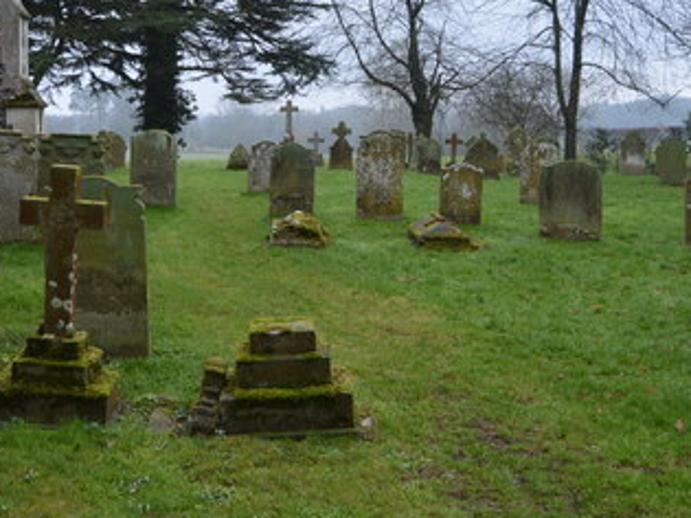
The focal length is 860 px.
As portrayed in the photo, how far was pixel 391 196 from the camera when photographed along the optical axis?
1544 centimetres

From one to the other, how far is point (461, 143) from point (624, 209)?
28.7 feet

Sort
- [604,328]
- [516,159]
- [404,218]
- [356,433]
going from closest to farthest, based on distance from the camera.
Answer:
1. [356,433]
2. [604,328]
3. [404,218]
4. [516,159]

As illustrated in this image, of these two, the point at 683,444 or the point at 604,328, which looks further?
the point at 604,328

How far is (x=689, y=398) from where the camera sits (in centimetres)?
677

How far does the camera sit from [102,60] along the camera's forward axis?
27.0 metres

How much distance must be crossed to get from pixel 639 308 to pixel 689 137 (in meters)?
28.5

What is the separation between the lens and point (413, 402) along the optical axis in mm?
6699

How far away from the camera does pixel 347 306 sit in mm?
9818

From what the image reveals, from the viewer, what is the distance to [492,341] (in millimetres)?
8550

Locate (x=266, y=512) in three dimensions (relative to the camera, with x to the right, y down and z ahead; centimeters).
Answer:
(-43, 133, 464)

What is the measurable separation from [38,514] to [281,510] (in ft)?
4.18

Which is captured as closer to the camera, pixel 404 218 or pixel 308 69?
pixel 404 218

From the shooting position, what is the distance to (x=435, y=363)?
783 centimetres

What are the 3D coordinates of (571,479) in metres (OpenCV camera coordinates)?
(1.32, 1.29, 5.38)

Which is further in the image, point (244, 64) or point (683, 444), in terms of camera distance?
point (244, 64)

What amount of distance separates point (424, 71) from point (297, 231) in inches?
781

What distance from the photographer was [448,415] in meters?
6.48

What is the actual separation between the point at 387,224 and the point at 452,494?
10031 millimetres

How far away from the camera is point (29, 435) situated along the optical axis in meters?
5.38

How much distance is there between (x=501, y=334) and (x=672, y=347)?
1522 mm

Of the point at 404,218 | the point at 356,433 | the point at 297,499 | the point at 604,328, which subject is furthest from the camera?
the point at 404,218

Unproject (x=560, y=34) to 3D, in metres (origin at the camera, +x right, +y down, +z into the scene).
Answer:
(6.16, -6.51, 25.00)
